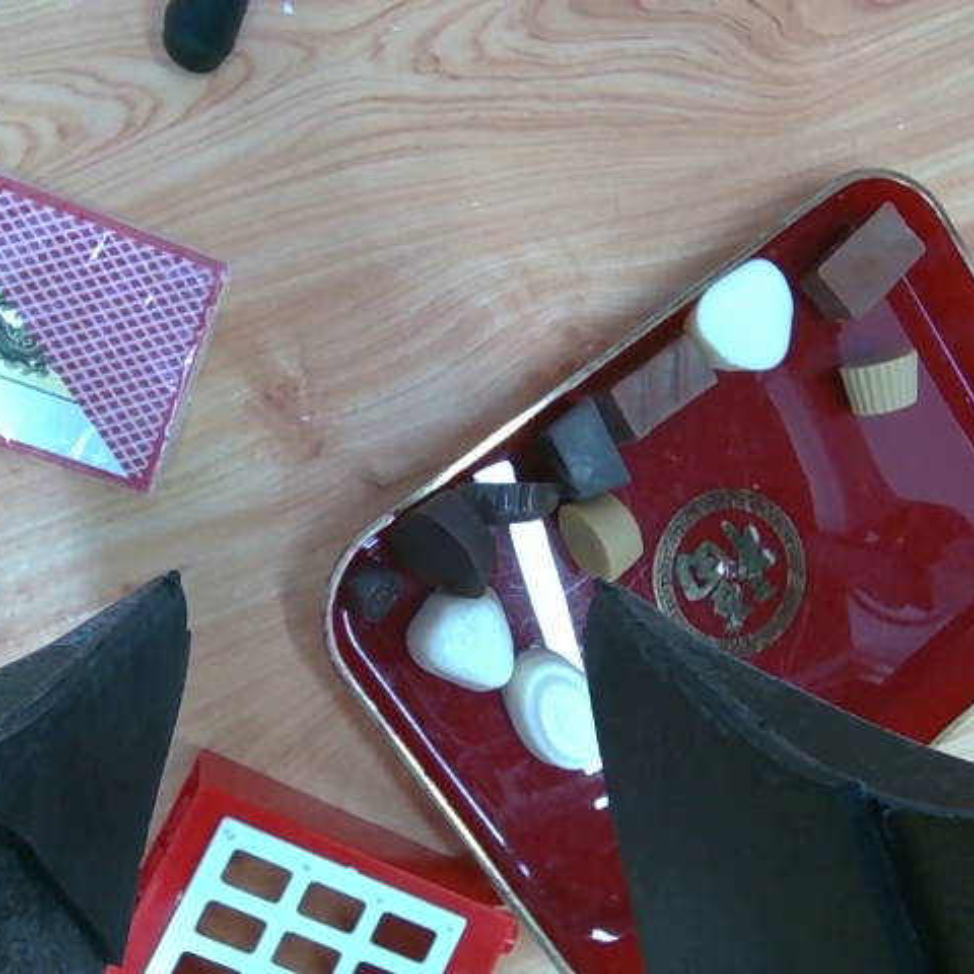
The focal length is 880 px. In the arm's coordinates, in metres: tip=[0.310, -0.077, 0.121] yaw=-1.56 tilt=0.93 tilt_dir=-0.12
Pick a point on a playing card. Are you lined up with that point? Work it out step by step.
Playing card: at (9, 315)
Going straight down, the gripper lands at: (317, 564)
Error right in the picture ≈ -0.081 m
Error up in the picture ≈ 0.063 m
Picture right, in the arm's axes = (cos(yaw), sin(yaw)) = (cos(-1.56), sin(-1.56)) = (0.011, -1.000)
Picture up, in the arm's axes = (-sin(yaw), cos(yaw)) = (1.000, 0.011)
Move = error right × picture right + error up × picture up = -0.081 × (0.011, -1.000) + 0.063 × (1.000, 0.011) = (0.062, 0.082) m
Goal = tip + move = (0.310, -0.077) + (0.062, 0.082) = (0.372, 0.005) m
Length of the move = √(0.062² + 0.082²) = 0.103 m
Lined up (within 0.02 m)? 0.103 ≥ 0.02, so no
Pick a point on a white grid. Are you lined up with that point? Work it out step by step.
White grid: at (309, 867)
Going straight down, the gripper lands at: (317, 564)
Error right in the picture ≈ -0.004 m
Error up in the picture ≈ -0.077 m
Picture right, in the arm's axes = (cos(yaw), sin(yaw)) = (cos(-1.56), sin(-1.56)) = (0.011, -1.000)
Picture up, in the arm's axes = (-sin(yaw), cos(yaw)) = (1.000, 0.011)
Move = error right × picture right + error up × picture up = -0.004 × (0.011, -1.000) + (-0.077) × (1.000, 0.011) = (-0.077, 0.003) m
Goal = tip + move = (0.310, -0.077) + (-0.077, 0.003) = (0.233, -0.074) m
Length of the move = √((-0.077)² + 0.003²) = 0.077 m
Lined up (within 0.02 m)? 0.077 ≥ 0.02, so no
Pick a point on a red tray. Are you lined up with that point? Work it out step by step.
Red tray: at (924, 512)
Going straight down, the gripper lands at: (317, 564)
Error right in the picture ≈ 0.209 m
Error up in the picture ≈ 0.019 m
Picture right, in the arm's axes = (cos(yaw), sin(yaw)) = (cos(-1.56), sin(-1.56)) = (0.011, -1.000)
Picture up, in the arm's axes = (-sin(yaw), cos(yaw)) = (1.000, 0.011)
Move = error right × picture right + error up × picture up = 0.209 × (0.011, -1.000) + 0.019 × (1.000, 0.011) = (0.021, -0.209) m
Goal = tip + move = (0.310, -0.077) + (0.021, -0.209) = (0.331, -0.286) m
Length of the move = √(0.021² + (-0.209)²) = 0.210 m
Lined up (within 0.02 m)? 0.210 ≥ 0.02, so no
